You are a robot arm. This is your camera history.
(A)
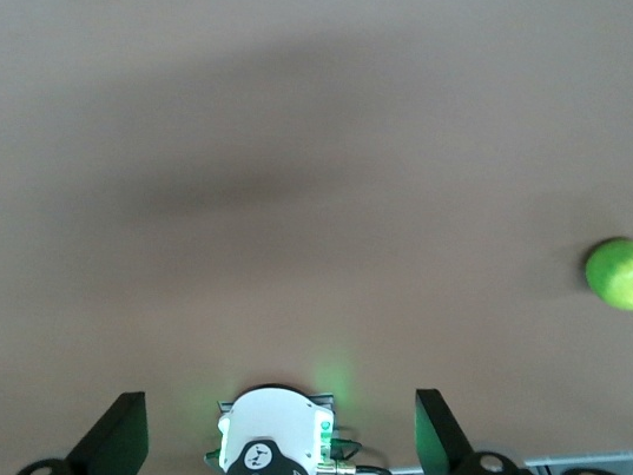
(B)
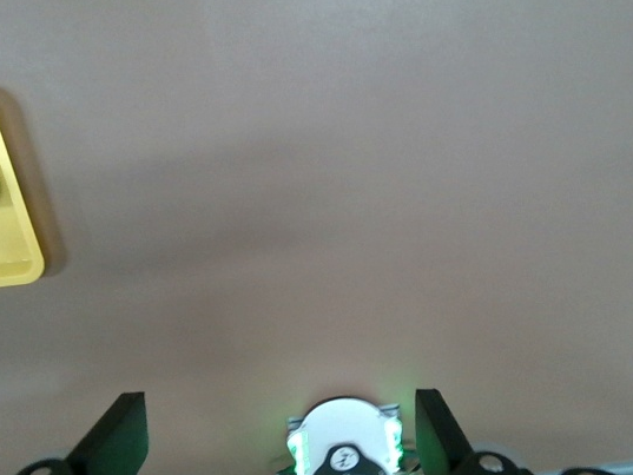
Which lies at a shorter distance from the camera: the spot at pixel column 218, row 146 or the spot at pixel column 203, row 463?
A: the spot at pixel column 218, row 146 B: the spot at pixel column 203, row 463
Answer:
A: the spot at pixel column 218, row 146
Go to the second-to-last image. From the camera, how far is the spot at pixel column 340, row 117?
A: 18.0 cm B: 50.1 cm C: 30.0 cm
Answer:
B: 50.1 cm
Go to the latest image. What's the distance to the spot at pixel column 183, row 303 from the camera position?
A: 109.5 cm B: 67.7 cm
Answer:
B: 67.7 cm
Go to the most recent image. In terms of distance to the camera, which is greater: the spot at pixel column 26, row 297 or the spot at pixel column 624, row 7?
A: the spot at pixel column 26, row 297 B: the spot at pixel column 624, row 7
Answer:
A: the spot at pixel column 26, row 297
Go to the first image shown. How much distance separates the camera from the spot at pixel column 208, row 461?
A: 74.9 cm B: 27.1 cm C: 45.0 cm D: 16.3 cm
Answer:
A: 74.9 cm
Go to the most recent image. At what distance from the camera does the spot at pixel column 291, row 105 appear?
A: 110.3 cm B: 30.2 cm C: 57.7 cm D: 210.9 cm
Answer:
C: 57.7 cm
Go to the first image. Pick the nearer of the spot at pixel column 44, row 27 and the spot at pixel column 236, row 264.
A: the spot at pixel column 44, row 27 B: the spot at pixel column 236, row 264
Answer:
A: the spot at pixel column 44, row 27
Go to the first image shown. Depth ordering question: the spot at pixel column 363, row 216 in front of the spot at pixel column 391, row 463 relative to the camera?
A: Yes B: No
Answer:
A: Yes
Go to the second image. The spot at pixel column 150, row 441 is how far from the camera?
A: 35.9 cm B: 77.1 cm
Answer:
B: 77.1 cm
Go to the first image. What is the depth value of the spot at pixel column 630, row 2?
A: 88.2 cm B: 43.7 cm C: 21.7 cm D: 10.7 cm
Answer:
B: 43.7 cm
